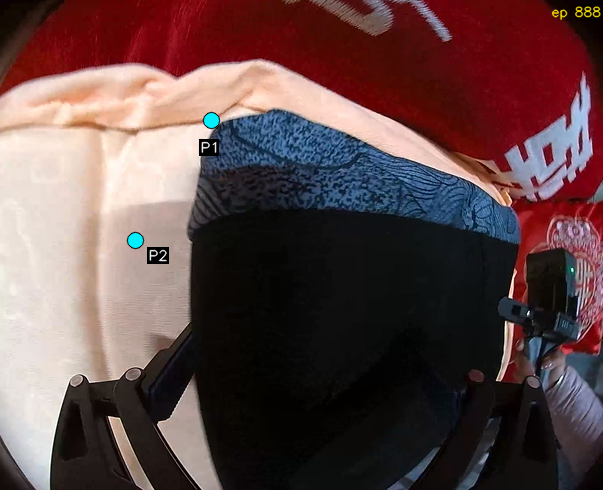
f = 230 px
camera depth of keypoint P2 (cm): 11.4
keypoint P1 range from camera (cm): 13.1
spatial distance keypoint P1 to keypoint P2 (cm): 9.0
